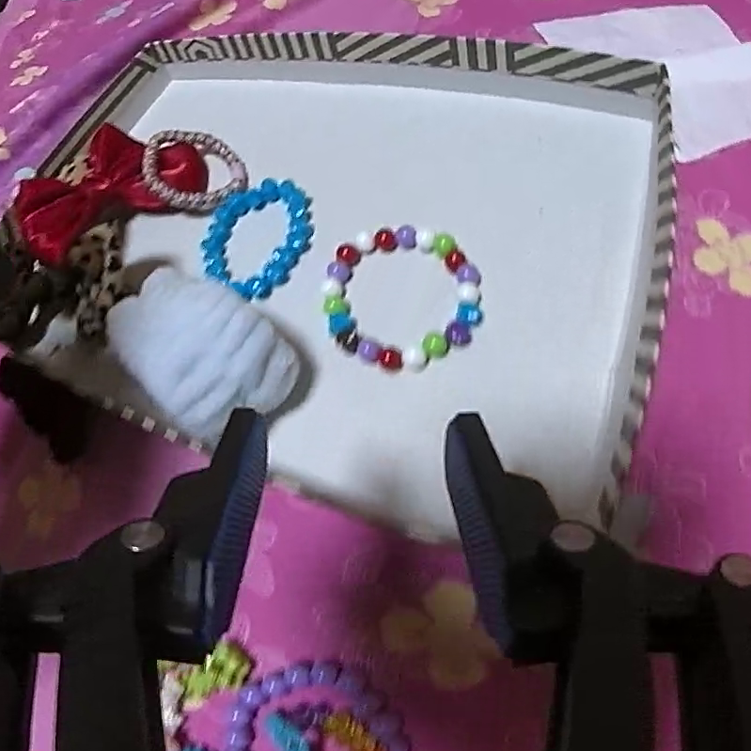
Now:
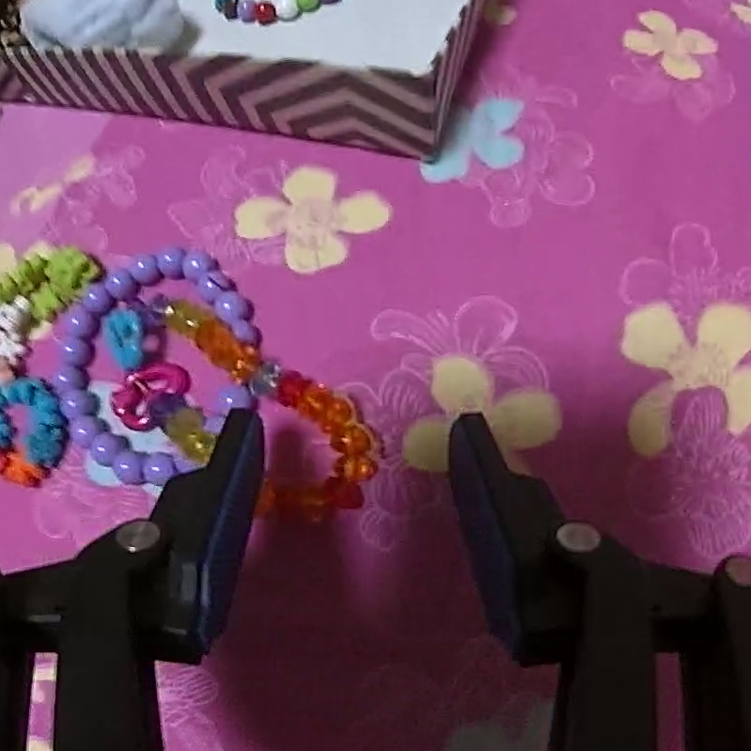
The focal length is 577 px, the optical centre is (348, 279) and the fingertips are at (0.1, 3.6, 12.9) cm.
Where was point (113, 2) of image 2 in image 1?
[225, 372]
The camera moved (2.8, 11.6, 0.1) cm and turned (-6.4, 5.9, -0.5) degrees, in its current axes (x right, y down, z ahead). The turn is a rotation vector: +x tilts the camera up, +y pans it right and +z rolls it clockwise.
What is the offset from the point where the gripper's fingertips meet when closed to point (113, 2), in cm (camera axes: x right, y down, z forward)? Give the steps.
Same point in image 1: (225, 372)
Lens distortion: too large to triangulate
Depth ~ 18.9 cm
Right of the camera ~ -9.0 cm
Down from the camera ~ -10.6 cm
Offset = (right, down, depth) - fingertips = (-9.0, -10.6, 18.9) - (0.1, 3.6, 12.9) = (-9.1, -14.2, 6.0) cm
Between the fingers? no
